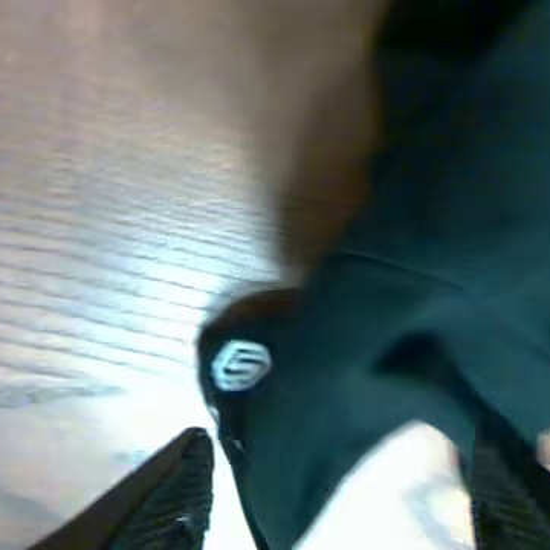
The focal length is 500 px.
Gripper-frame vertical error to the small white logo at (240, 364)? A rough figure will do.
down: 4 cm
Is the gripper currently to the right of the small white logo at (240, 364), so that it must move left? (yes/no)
yes
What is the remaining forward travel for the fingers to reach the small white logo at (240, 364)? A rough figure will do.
8 cm
